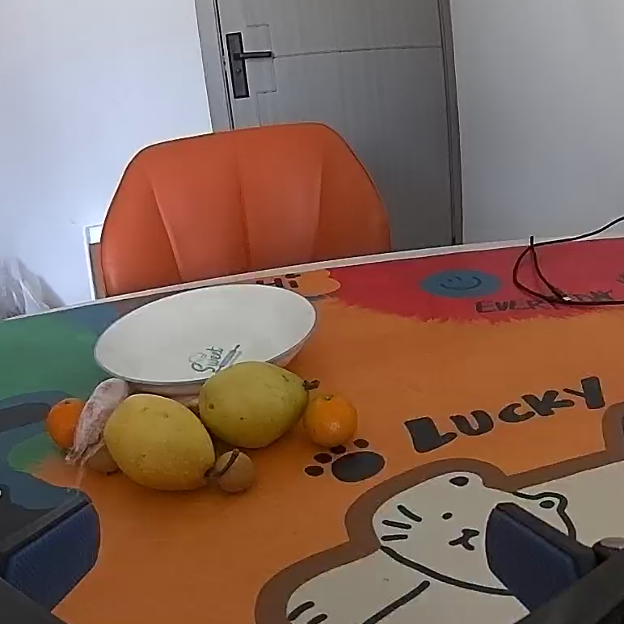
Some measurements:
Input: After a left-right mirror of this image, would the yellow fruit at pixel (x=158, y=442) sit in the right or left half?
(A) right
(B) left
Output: A
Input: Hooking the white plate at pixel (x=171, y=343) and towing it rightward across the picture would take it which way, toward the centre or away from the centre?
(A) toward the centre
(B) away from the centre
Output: A
